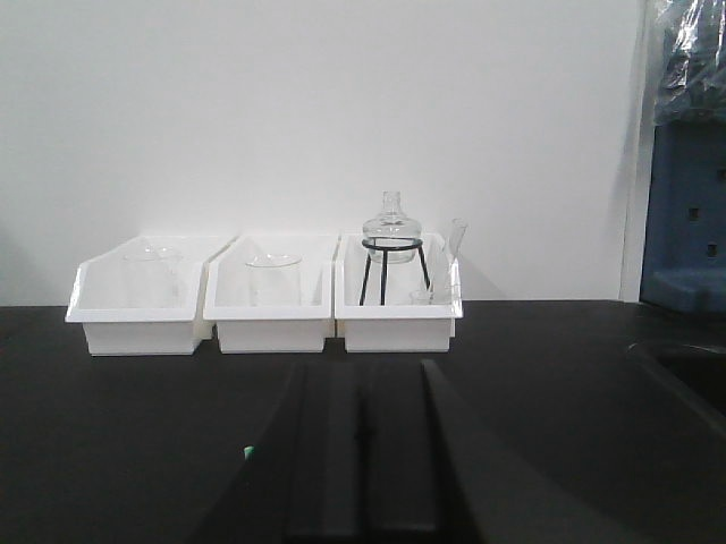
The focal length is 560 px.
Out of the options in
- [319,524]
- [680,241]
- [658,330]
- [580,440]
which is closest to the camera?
[319,524]

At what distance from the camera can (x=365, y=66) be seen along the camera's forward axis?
819 millimetres

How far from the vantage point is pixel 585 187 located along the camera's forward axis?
0.86 meters

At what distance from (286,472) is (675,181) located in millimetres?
897

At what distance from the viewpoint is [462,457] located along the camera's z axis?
0.259ft

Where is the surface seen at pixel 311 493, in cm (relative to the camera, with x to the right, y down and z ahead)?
(-0.7, 3.2, 7.5)

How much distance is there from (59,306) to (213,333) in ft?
1.04

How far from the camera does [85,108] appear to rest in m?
0.83

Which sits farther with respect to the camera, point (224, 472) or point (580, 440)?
point (580, 440)

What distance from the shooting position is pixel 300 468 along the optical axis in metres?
0.08

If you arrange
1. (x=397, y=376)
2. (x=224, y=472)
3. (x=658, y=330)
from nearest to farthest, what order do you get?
(x=397, y=376) → (x=224, y=472) → (x=658, y=330)

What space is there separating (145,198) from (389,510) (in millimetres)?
867

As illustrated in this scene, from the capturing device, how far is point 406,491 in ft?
0.26

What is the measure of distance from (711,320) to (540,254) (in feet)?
0.81

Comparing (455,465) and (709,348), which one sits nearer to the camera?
(455,465)

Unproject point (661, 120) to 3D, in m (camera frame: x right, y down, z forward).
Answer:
(0.400, -0.179, 0.754)

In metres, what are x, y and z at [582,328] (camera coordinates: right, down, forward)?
(0.300, 0.101, 0.768)

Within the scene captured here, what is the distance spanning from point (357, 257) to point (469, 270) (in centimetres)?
19.3

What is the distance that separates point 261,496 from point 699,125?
912mm

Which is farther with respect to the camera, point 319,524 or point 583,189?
point 583,189

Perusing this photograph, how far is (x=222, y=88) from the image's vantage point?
0.83 m

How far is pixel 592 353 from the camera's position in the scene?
0.68 metres

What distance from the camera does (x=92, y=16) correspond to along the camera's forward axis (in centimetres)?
80.7
